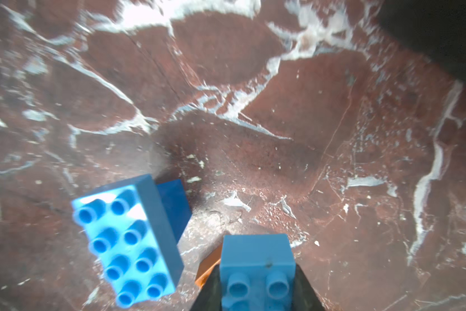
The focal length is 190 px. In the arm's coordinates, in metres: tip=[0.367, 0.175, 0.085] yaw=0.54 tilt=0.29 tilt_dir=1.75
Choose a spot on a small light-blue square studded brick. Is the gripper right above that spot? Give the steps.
Small light-blue square studded brick: pixel (257, 291)
Going straight down, the gripper lands at: (256, 274)
Error right in the picture ≈ -0.001 m
Error up in the picture ≈ 0.004 m
Picture right, in the arm's axes = (cos(yaw), sin(yaw)) = (cos(0.54), sin(0.54)) = (0.858, 0.514)
Picture up, in the arm's axes = (-sin(yaw), cos(yaw)) = (-0.514, 0.858)
Move = error right · picture right + error up · picture up = -0.001 · (0.858, 0.514) + 0.004 · (-0.514, 0.858) = (-0.003, 0.003) m
Goal = tip + move = (0.367, 0.175) + (-0.003, 0.003) = (0.364, 0.178) m
Distance to move = √((-0.003)² + 0.003²) = 0.004 m
Lined up (within 0.02 m)? 0.004 < 0.02, so yes
